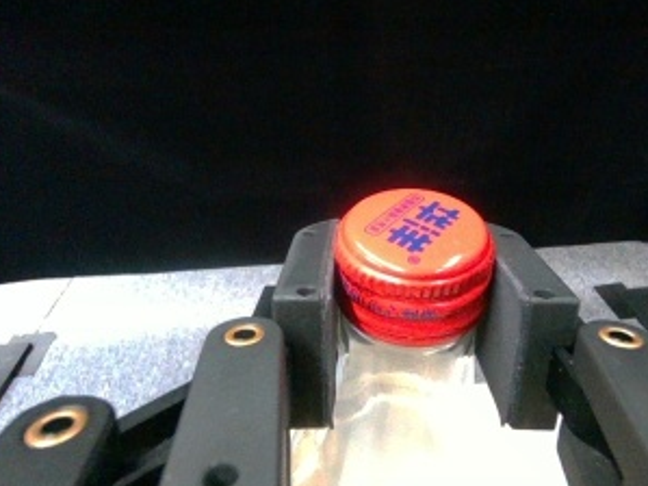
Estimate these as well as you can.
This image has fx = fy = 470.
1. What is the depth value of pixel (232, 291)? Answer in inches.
54.8 in
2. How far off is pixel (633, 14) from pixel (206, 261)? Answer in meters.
1.191 m
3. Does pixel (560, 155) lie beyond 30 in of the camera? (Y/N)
Y
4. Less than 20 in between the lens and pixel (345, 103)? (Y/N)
N
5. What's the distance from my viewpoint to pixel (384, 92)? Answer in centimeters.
104.7 cm
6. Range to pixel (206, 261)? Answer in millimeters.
1363 mm
